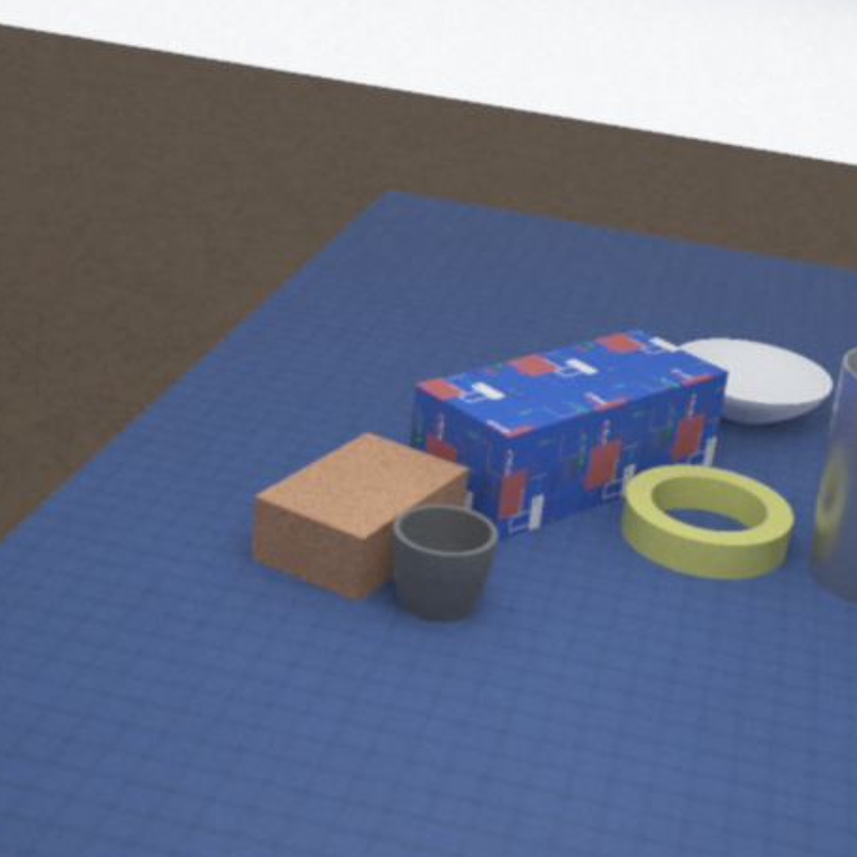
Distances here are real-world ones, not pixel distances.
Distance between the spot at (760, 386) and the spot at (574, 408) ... 11.5 in
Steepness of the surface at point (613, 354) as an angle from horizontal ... 0 deg
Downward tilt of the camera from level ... 25 deg
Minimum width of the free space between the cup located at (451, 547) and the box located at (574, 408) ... 2.1 in
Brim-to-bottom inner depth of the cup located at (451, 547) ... 1.8 in
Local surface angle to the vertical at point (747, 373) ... 52 deg
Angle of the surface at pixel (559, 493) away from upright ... 0 deg
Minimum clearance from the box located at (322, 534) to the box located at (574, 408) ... 0.2 in
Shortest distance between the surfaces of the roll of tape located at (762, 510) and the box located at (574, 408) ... 0.4 in
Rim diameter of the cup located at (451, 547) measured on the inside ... 2.0 in
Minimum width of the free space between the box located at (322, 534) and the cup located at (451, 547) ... 0.2 in
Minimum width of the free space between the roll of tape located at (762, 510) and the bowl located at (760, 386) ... 4.1 in
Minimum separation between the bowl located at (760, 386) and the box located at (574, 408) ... 1.5 in
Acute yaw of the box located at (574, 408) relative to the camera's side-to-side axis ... 40 deg
